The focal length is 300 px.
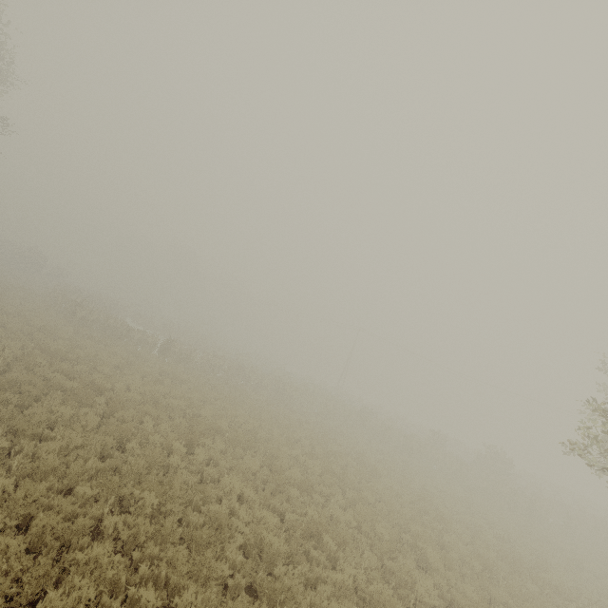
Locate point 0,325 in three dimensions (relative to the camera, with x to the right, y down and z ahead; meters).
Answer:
(-15.81, 1.11, 15.84)

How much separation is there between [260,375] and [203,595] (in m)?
23.2

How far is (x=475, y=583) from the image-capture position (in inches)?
368

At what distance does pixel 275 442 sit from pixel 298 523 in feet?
20.5

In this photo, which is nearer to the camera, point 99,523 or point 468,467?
point 99,523

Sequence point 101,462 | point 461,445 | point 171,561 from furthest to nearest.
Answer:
point 461,445
point 101,462
point 171,561

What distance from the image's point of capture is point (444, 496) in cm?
1739

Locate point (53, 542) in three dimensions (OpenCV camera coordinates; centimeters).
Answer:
(-440, 420, 534)

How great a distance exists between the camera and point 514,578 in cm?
1088

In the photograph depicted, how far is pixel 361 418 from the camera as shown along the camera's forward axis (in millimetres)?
28266

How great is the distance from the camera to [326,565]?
25.4 ft

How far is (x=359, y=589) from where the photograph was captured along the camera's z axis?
736 cm

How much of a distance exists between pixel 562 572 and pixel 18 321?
2935cm

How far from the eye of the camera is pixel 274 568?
21.1 ft

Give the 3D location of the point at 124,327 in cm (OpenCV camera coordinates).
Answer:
(-1452, 189, 2466)

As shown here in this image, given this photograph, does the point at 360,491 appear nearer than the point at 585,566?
Yes

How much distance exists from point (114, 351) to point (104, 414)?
8666 mm

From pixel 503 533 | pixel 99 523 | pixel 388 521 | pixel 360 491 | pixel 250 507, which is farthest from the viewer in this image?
pixel 503 533

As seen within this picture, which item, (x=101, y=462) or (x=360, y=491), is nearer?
(x=101, y=462)

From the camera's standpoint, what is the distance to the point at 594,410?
25.2ft

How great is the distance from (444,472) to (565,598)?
1345 cm
